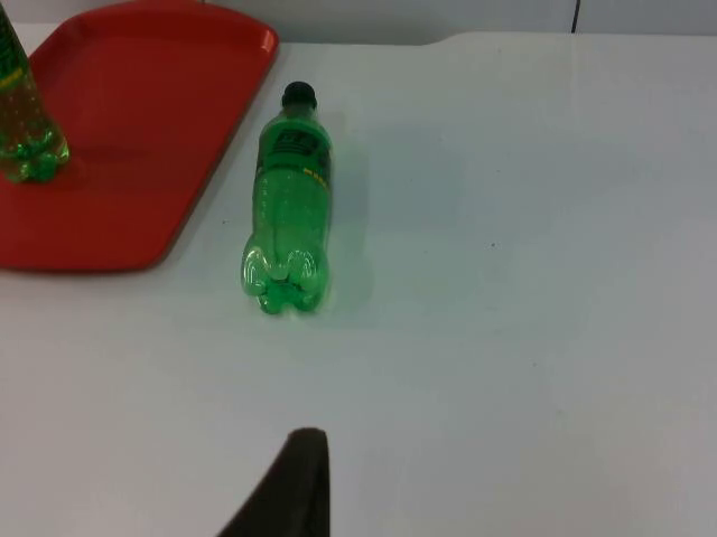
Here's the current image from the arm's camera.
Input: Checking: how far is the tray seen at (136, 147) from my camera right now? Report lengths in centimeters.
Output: About 63.3 cm.
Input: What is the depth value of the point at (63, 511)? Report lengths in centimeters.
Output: About 41.1 cm.
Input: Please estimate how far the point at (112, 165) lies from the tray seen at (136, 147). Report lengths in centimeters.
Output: About 2.9 cm.
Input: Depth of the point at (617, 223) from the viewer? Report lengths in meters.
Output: About 0.534 m.
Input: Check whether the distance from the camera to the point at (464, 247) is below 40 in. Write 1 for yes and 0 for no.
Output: 1
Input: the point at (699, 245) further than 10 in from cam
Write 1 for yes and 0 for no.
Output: 1
